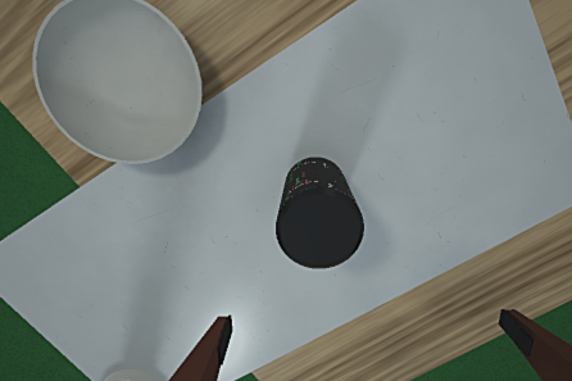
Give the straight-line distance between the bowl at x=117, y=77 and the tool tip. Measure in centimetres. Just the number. 32.1
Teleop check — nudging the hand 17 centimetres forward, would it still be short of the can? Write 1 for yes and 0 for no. 0
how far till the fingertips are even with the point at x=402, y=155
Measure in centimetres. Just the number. 22.8
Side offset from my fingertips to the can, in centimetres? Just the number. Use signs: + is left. +1.4
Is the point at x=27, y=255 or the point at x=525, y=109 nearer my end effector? point at x=525, y=109
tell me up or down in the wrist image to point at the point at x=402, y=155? up
